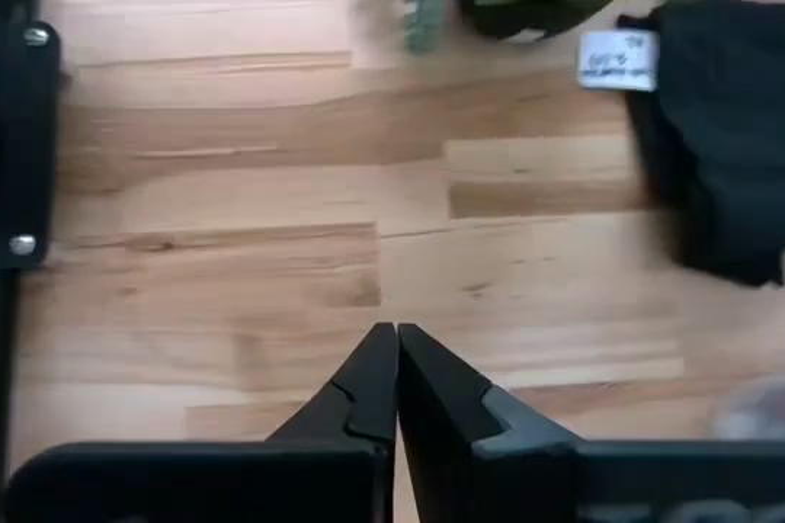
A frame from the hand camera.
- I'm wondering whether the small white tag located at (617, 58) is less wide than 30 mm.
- No.
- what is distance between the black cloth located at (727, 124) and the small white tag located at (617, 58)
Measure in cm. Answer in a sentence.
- Between the black cloth located at (727, 124) and the small white tag located at (617, 58), the distance is 7.1 cm.
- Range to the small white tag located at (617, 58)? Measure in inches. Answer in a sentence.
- From the viewpoint of this photo, the small white tag located at (617, 58) is 10.4 in away.
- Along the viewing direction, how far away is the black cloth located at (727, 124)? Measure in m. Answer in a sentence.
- The depth of the black cloth located at (727, 124) is 0.259 m.
